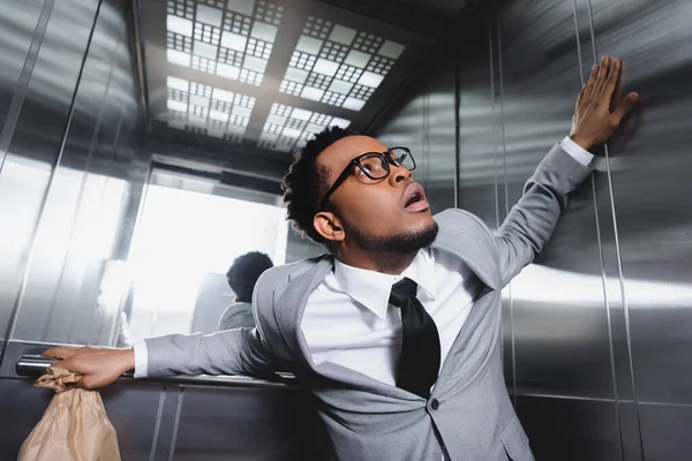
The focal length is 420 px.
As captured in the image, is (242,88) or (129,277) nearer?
(129,277)

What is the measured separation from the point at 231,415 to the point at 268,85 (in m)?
1.88

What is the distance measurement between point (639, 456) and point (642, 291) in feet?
1.55

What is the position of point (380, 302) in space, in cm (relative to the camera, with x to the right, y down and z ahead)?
(11, 23, 138)

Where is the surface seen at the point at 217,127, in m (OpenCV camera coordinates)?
(-0.85, -0.68, 2.79)

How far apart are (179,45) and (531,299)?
2236mm

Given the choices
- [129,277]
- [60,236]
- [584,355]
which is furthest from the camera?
[129,277]

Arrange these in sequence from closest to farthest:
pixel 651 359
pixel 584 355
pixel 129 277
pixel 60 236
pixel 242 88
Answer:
pixel 651 359
pixel 584 355
pixel 60 236
pixel 129 277
pixel 242 88

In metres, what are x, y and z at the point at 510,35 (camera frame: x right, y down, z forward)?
(0.79, -0.94, 2.05)

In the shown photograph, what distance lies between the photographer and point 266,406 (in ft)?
5.55

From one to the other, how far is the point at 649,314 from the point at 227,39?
2270mm

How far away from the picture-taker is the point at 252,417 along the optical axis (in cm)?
168

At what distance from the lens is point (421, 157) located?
2727 mm

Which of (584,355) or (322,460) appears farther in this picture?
(322,460)

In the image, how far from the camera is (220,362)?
1531mm

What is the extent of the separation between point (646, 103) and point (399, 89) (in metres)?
1.59

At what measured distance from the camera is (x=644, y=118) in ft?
4.18

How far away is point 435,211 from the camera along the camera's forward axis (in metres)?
2.56

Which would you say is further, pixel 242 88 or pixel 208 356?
pixel 242 88

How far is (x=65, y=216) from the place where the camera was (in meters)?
1.68

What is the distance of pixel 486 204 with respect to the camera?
2.07 meters

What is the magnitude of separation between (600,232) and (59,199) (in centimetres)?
193

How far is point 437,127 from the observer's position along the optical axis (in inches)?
102
